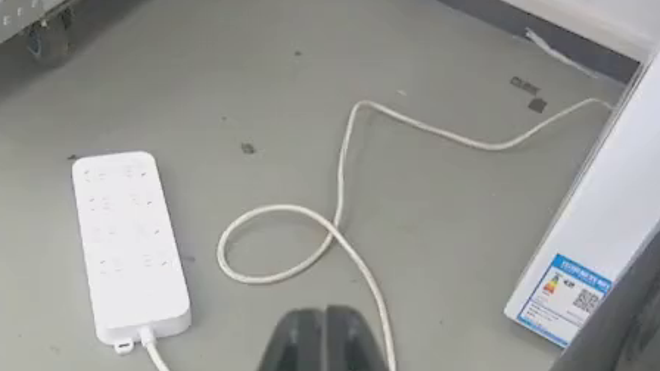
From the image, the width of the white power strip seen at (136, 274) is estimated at 92 mm.
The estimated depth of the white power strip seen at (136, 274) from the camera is 743 mm.
